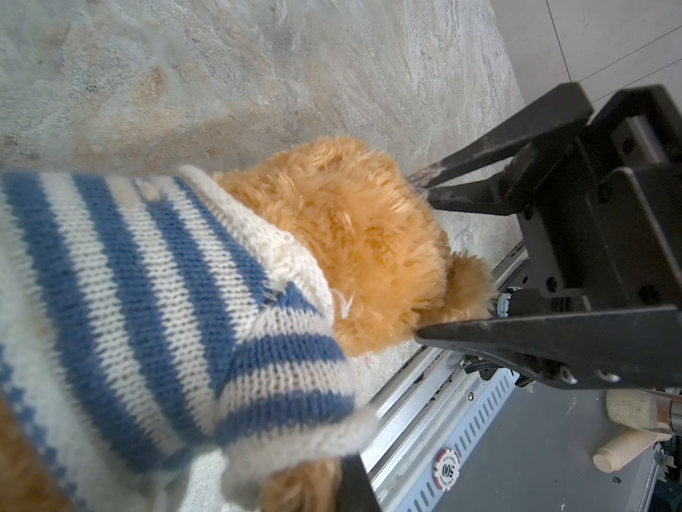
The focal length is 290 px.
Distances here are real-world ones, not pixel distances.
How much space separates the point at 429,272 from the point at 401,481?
0.264 meters

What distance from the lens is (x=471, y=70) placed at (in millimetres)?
462

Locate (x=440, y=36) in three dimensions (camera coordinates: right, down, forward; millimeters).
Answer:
(137, -285, 429)

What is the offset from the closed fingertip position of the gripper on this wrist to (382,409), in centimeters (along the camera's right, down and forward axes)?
(4.9, 9.2, 19.9)

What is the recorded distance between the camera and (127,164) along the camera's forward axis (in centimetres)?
20.0

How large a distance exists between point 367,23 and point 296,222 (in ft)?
1.132

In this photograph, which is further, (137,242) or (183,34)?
(183,34)

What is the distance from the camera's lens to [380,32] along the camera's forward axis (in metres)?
0.362

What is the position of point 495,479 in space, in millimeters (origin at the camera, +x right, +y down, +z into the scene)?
(200, 271, 370)

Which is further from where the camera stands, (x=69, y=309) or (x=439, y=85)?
(x=439, y=85)

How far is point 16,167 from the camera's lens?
16.6 cm

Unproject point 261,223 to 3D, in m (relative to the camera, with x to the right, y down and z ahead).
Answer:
(-0.027, -0.010, 0.094)

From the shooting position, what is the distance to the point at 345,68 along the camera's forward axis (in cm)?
32.5

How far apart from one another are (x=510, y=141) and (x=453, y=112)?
336 mm

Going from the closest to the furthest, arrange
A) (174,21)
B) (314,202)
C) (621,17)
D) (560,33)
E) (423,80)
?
1. (314,202)
2. (174,21)
3. (423,80)
4. (621,17)
5. (560,33)

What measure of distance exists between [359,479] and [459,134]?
44.5 cm

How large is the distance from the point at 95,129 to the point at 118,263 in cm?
18.9

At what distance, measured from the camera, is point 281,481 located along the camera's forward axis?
6.2cm

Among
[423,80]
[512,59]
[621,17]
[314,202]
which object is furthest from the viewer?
[512,59]

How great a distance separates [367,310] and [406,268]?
0.025 m

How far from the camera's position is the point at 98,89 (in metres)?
0.196

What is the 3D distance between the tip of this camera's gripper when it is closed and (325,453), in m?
0.029

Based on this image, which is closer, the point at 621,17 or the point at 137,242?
the point at 137,242

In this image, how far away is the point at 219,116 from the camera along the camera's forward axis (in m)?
0.241

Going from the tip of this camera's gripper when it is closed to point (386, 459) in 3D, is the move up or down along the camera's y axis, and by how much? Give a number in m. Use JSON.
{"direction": "down", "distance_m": 0.139}

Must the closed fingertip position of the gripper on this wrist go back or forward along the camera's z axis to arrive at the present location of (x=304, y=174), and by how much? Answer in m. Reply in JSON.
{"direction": "forward", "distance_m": 0.029}

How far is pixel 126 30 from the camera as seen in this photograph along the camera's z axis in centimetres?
21.1
